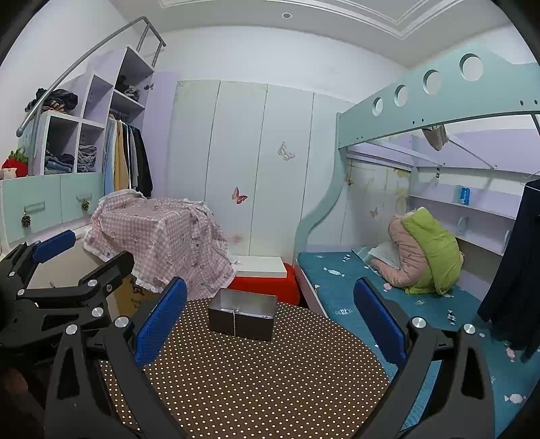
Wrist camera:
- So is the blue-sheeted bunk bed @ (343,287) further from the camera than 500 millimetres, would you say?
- Yep.
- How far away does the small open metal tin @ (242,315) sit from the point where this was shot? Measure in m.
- Approximately 0.394 metres.
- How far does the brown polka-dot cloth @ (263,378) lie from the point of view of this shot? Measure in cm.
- Approximately 29.8 centimetres.
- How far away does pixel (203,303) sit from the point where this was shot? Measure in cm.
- Approximately 52.0 centimetres.
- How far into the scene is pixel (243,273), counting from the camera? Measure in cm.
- Approximately 145.1 centimetres.
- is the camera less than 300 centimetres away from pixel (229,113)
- Yep.
